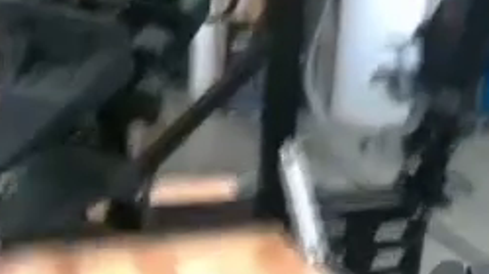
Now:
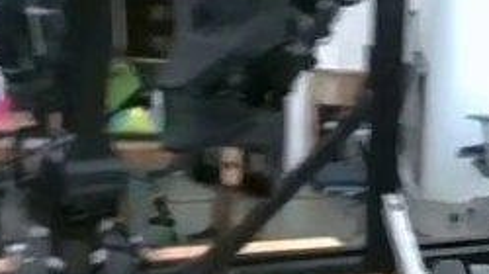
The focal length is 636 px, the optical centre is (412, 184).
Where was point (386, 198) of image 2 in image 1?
[283, 152]
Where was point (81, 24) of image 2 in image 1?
out of view
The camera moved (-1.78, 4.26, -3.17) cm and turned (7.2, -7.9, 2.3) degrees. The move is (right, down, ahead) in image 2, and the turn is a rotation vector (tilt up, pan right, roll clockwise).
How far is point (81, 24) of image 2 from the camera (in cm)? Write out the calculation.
In image 1: out of view, so can't triangulate
Depth by eye ≈ 61.5 cm
